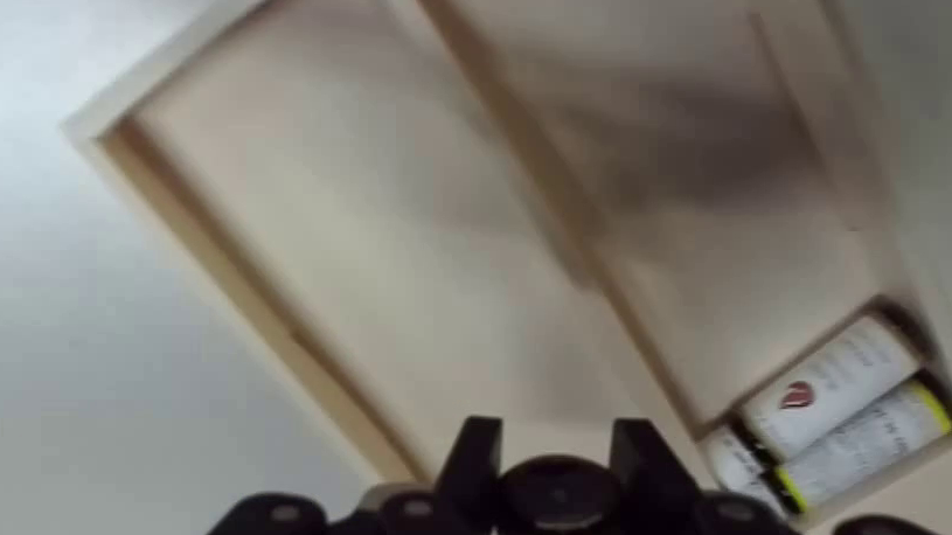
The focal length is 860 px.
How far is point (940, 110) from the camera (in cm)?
25.5
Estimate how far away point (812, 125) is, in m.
0.253
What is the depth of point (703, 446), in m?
0.309
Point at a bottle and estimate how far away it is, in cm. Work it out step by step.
Location: (866, 358)
Edge pixels: (713, 469), (911, 327)
Size in pixels = √((911 - 713)² + (469 - 327)²) = 244 px
Actual size ≈ 7.9 cm
Depth = focal length · actual size / size in pixels = 860 · 7.9 / 244 = 27.8 cm
